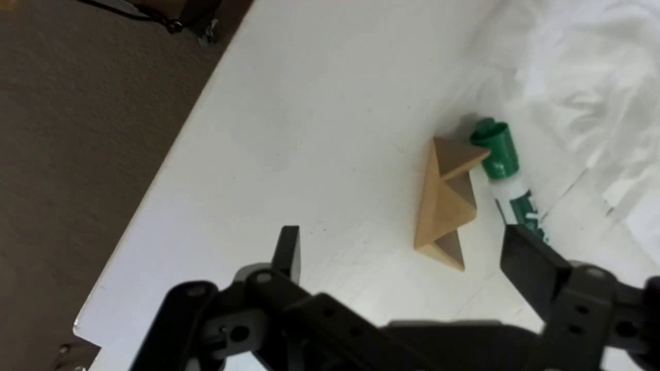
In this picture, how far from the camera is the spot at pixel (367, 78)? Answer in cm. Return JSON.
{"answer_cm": 17.5}
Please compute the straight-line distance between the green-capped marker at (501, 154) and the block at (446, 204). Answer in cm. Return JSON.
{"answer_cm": 3.3}
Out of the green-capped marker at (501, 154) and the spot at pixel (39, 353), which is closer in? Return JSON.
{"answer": "green-capped marker at (501, 154)"}
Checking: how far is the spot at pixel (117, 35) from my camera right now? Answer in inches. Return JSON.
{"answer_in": 43.0}
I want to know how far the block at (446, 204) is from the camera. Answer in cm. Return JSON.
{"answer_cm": 17.5}
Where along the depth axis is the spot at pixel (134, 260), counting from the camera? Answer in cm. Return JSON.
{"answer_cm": 20.2}
